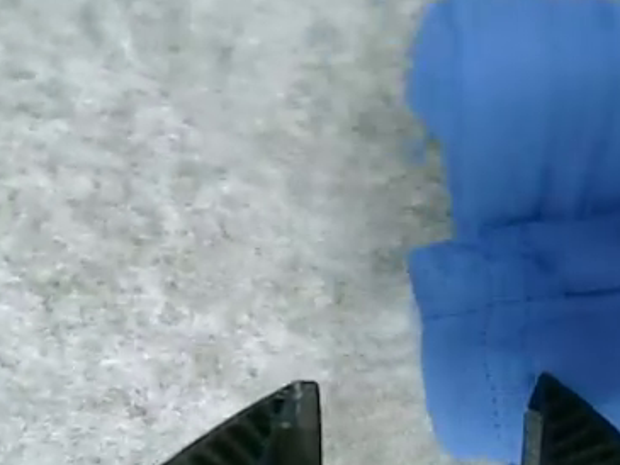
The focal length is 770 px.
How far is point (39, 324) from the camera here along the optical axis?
14.9 cm

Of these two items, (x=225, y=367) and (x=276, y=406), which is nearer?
(x=276, y=406)

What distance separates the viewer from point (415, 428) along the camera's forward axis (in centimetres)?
15.6

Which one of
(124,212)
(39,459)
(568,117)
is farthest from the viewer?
(39,459)

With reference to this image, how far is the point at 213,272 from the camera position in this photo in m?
0.14

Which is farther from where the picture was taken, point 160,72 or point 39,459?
point 39,459

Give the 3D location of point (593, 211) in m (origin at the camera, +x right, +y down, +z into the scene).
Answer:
(0.047, -0.004, 0.127)

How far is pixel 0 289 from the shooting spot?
146mm

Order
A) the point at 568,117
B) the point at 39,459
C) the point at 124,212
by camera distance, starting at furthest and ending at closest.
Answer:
the point at 39,459 → the point at 124,212 → the point at 568,117

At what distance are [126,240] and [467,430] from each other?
71 millimetres

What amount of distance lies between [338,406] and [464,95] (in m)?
0.07

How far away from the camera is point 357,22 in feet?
0.41

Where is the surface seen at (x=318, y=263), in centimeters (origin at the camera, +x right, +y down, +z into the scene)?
(0.2, 0.6, 14.1)

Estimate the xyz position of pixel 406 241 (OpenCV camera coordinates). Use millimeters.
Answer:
(18, 2, 139)

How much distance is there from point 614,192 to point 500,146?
0.069 ft

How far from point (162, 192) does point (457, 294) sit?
55 mm

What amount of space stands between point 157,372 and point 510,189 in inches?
3.01

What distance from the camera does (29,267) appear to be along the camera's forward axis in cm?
14.4

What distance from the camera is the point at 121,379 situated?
0.503 ft

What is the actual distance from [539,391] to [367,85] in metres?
0.06

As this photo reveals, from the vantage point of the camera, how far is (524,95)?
118mm

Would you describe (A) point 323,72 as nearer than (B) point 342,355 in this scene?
Yes

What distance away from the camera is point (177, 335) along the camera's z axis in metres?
0.15
